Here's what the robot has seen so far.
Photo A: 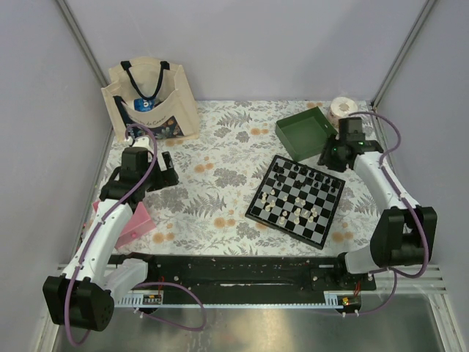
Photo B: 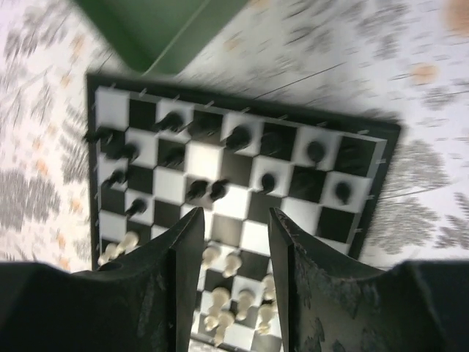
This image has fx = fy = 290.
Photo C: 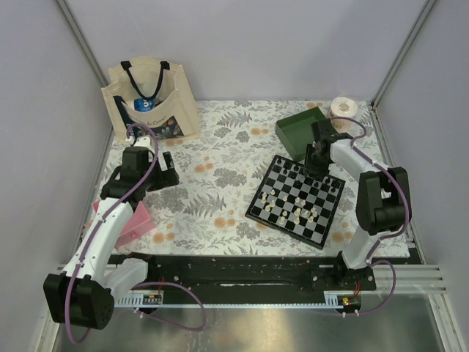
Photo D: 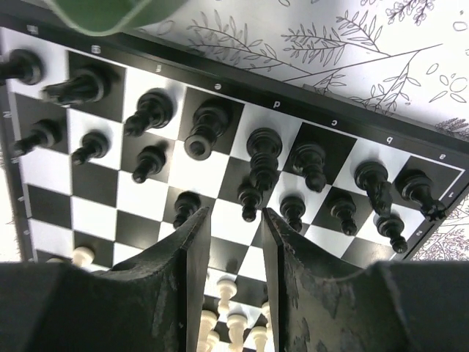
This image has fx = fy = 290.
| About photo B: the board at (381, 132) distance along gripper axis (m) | 0.088 |
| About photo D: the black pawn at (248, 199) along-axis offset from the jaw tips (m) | 0.019 |
